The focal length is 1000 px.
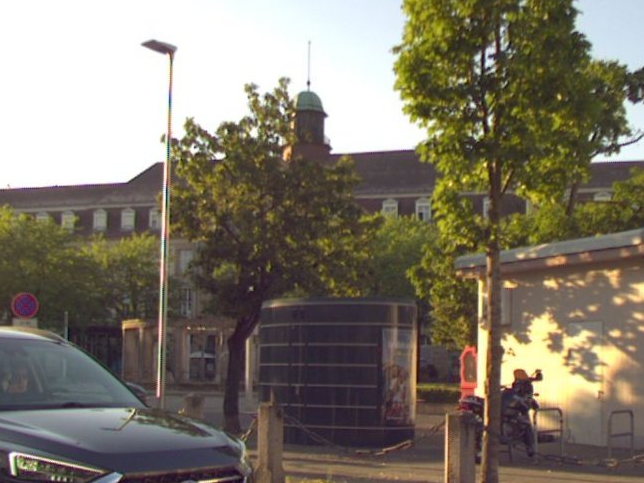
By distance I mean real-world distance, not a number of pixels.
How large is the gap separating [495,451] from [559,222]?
18085 millimetres

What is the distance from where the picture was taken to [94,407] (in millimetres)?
5962

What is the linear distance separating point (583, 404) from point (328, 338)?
221 inches

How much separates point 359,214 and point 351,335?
5.56 m

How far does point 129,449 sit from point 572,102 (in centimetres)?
829

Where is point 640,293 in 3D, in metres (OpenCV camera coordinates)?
(6.00, 0.97, 18.93)

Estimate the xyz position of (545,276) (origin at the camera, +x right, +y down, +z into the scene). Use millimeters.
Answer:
(4699, 743, 21134)

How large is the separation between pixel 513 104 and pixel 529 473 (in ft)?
18.7

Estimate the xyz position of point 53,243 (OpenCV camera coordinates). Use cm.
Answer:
(-2117, 18, 7844)

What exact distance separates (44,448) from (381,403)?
13265mm

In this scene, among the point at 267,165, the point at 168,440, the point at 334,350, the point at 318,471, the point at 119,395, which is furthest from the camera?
the point at 267,165

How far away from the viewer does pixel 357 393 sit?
17798mm

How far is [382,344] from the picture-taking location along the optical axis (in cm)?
1786

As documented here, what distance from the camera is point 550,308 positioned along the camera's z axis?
2092 centimetres

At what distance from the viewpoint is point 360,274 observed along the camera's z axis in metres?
23.7

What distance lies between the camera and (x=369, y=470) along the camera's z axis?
47.9ft

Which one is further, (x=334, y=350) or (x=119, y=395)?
(x=334, y=350)

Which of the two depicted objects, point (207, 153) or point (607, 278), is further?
point (207, 153)

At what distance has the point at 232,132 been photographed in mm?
23185

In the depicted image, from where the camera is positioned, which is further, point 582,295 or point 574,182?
point 582,295

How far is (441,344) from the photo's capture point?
4029cm

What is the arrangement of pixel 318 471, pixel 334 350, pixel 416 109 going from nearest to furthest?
pixel 416 109 → pixel 318 471 → pixel 334 350

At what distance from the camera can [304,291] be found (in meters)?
21.9
